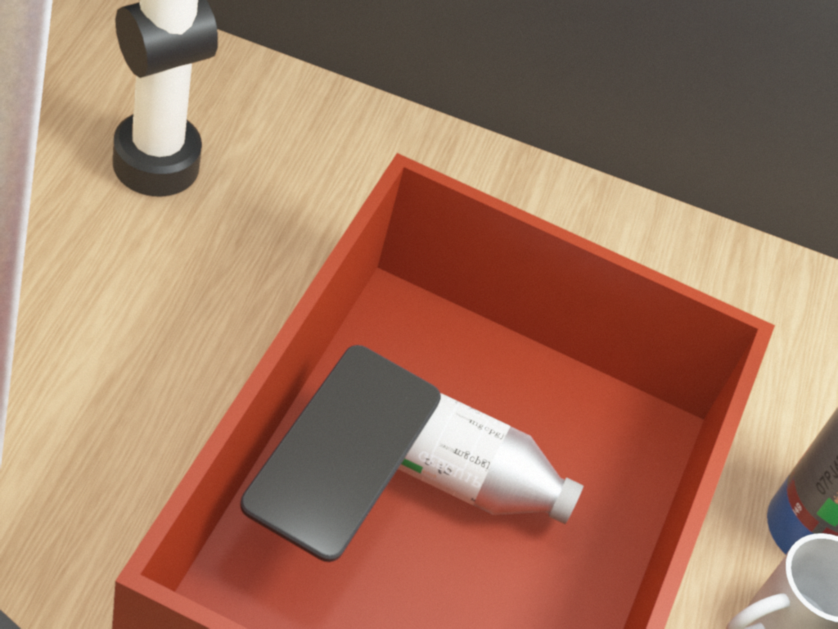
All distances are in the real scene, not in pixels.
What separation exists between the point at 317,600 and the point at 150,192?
0.369 m

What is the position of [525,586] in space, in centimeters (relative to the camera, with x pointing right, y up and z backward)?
(7.4, -18.8, -105.8)

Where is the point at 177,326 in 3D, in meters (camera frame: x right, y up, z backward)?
(-0.179, -0.009, -1.140)

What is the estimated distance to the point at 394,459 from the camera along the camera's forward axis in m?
1.022

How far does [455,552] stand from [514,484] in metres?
0.066

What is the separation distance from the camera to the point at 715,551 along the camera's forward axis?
43.63 inches

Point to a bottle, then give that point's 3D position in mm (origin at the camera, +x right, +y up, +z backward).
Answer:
[488, 464], at (47, -103, -1046)

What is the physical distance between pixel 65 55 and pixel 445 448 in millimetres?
502

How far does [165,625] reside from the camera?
0.889 metres

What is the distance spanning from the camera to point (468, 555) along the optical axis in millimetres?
1064

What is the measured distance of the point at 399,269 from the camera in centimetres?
119.8

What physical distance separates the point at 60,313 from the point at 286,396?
0.616 ft

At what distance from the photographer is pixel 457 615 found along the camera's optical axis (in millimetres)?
1034

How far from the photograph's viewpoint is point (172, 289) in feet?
3.805

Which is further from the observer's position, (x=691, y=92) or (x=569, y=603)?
(x=691, y=92)

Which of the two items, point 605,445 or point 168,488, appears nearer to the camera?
point 168,488

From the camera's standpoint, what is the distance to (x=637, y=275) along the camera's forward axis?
109.7 cm
